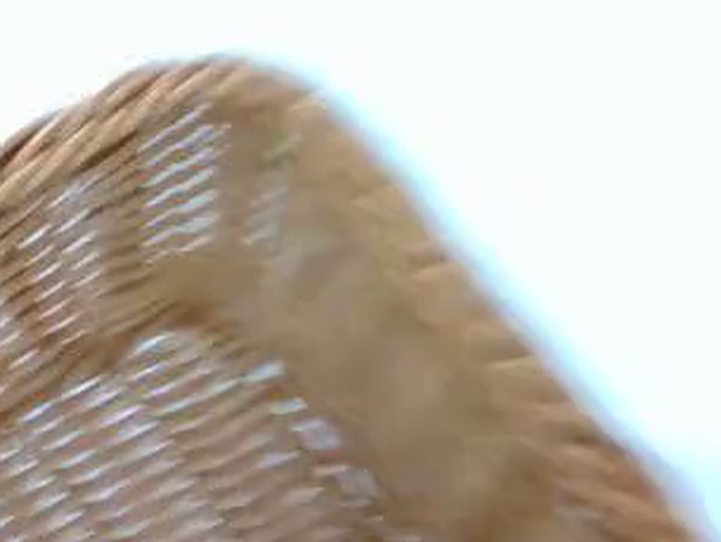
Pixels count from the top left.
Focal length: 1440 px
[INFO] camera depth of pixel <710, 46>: 61.7 centimeters.
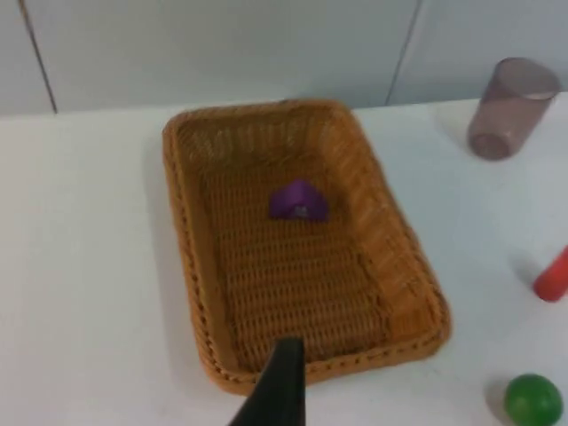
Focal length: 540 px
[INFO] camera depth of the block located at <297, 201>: 54.9 centimeters.
